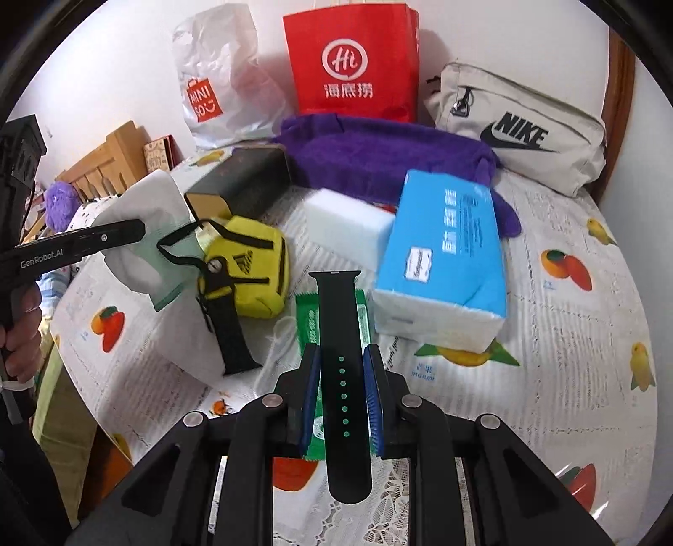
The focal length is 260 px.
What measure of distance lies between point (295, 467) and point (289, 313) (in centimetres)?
12.1

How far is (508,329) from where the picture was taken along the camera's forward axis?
0.605 ft

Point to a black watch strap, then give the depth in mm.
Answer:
[343, 378], 114 mm

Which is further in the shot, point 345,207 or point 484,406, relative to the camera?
point 345,207

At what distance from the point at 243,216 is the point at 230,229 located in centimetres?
4.2

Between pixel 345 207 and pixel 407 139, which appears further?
pixel 407 139

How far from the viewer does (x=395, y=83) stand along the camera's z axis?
0.339 metres

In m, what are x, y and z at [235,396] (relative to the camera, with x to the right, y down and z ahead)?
(-0.079, 0.082, 0.169)

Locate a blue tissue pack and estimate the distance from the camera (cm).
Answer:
[446, 256], 16.0 cm

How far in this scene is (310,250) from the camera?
0.257 metres

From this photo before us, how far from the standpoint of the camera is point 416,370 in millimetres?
173

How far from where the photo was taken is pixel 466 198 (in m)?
0.196

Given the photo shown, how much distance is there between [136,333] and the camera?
20.5 centimetres

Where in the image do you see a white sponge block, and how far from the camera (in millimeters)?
[349, 223], 207 millimeters

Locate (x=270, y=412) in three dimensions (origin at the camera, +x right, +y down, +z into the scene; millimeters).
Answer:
(-22, 38, 70)

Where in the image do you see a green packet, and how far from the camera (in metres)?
(309,319), 0.195 metres

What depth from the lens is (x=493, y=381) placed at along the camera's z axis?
0.160 m

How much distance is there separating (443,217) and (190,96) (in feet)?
1.802

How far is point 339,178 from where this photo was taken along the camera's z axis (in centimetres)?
29.4

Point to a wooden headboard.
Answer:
(101, 168)

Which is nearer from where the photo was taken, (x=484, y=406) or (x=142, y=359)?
(x=484, y=406)

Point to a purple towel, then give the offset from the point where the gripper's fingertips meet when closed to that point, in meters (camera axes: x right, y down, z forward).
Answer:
(379,156), offset (0.057, -0.240, 0.238)

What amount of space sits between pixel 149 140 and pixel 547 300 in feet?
3.934
